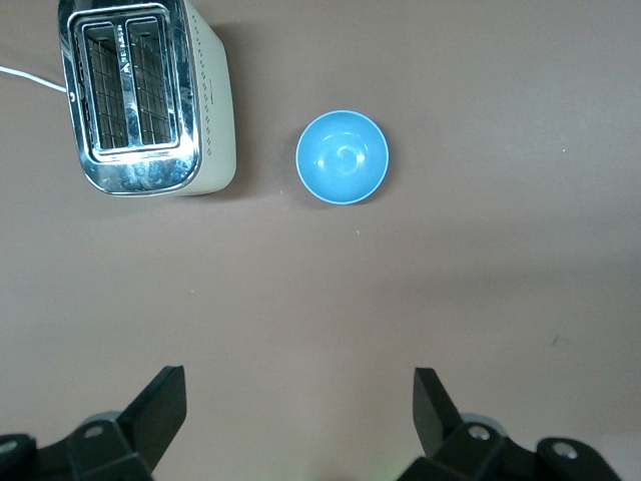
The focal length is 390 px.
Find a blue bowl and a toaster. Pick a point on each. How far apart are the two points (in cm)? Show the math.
Blue bowl: at (341, 156), depth ≈ 60.8 cm
Toaster: at (140, 95), depth ≈ 46.6 cm
Offset across the image ≈ 25.2 cm
Depth offset = 60.8 - 46.6 = 14.2 cm
Straight-line distance = sqrt(offset across the image^2 + depth offset^2) = sqrt(25.2^2 + 14.2^2) = 28.9 cm
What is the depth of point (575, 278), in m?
0.621
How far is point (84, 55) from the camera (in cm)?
45.5
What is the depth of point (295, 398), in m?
0.676
